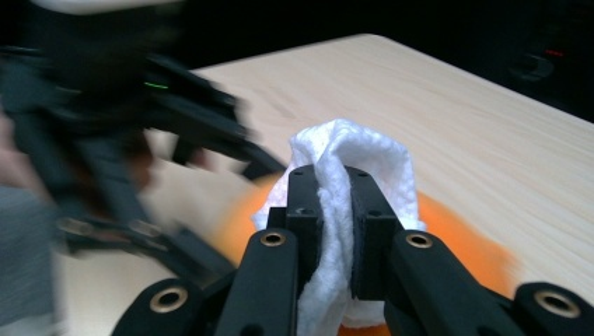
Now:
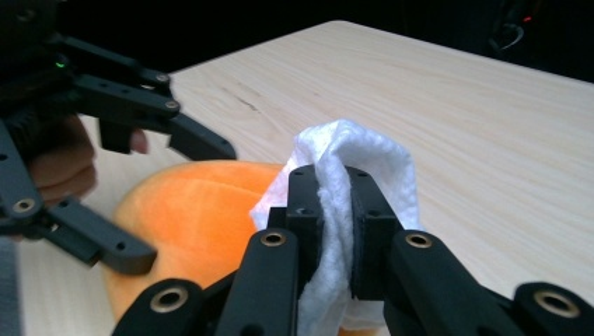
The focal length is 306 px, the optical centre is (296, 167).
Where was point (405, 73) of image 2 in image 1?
[439, 99]
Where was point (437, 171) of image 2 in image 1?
[469, 205]
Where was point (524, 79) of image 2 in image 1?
[557, 121]
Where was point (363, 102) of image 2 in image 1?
[398, 124]
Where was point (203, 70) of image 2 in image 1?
[239, 69]
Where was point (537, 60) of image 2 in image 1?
[556, 95]
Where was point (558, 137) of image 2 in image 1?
[589, 187]
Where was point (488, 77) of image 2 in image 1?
[520, 115]
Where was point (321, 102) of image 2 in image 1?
[356, 119]
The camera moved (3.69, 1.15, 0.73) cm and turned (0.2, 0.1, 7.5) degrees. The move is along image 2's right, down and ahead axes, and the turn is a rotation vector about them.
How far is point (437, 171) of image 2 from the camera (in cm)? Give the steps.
In image 1: (469, 205)
Lens distortion: small
Without the rotation = (469, 205) rotated by (-0.2, -0.1, -7.5) degrees = (472, 183)
Parallax in x = 472 - 437 = 35 px
Pixels from centre = 472 - 296 = 176 px
Depth = (focal length × move right - pixels from centre × move ahead) / parallax = (306 × 3.69 - 176 × 0.73) / 35 = (1129.14 - 128.48) / 35 = 1000.66 / 35 = 28.6 cm
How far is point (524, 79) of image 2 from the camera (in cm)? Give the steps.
In image 1: (557, 121)
Lens distortion: small
Without the rotation = (557, 121) rotated by (-0.2, -0.1, -7.5) degrees = (548, 89)
Parallax in x = 548 - 524 = 24 px
Pixels from centre = 548 - 296 = 252 px
Depth = (focal length × move right - pixels from centre × move ahead) / parallax = (306 × 3.69 - 252 × 0.73) / 24 = (1129.14 - 183.96) / 24 = 945.18 / 24 = 39.4 cm
